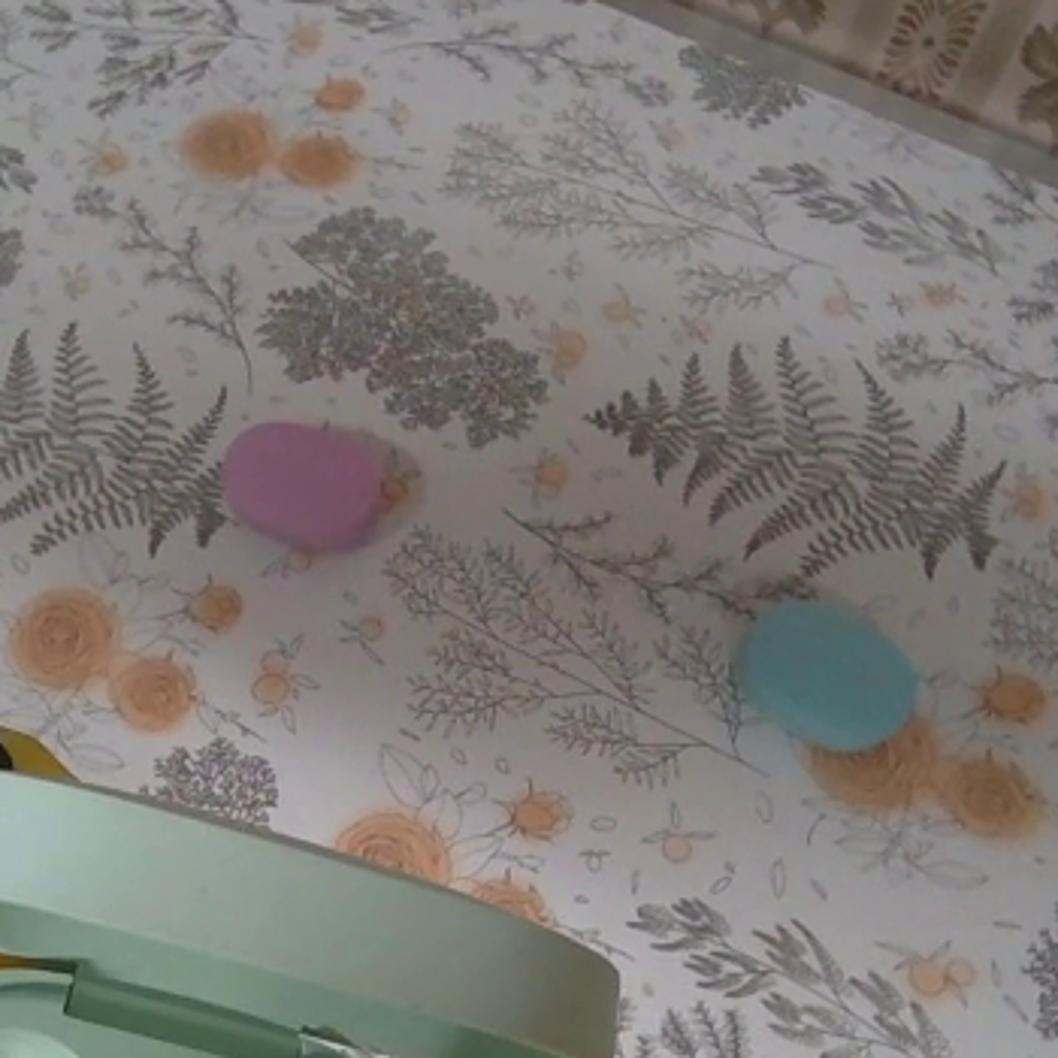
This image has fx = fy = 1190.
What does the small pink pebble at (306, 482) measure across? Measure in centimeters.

5.7

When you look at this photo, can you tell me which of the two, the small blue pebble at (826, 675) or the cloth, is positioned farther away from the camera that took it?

cloth

